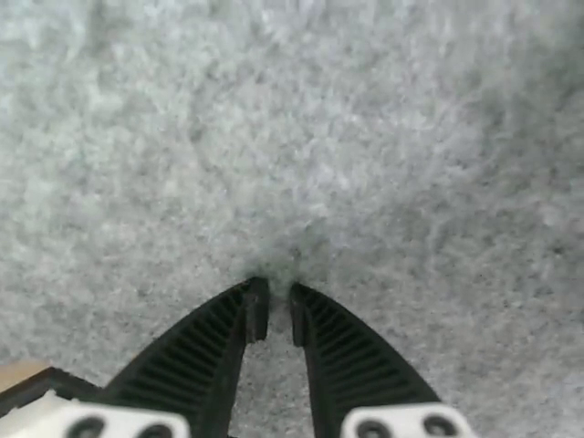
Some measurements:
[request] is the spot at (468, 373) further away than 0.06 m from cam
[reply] yes
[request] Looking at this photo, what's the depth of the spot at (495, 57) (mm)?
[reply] The spot at (495, 57) sits about 87 mm away.
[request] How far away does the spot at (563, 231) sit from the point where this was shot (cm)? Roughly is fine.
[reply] The depth is 10 cm.
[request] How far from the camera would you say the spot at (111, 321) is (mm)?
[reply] 117 mm or so.
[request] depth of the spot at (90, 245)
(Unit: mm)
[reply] I'd say 107 mm.
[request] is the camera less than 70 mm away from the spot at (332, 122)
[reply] no
